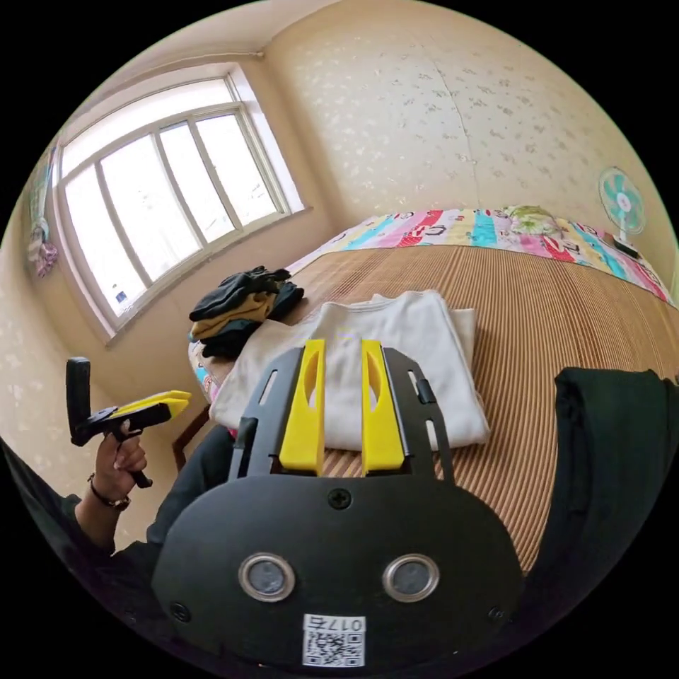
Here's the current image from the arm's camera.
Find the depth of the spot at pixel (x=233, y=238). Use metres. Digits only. 1.244
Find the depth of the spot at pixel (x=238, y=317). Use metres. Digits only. 0.477
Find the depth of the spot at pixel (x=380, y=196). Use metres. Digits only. 1.288
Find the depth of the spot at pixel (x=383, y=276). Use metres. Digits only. 0.592
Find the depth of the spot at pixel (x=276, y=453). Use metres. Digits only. 0.061
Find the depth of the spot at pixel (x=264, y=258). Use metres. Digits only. 1.390
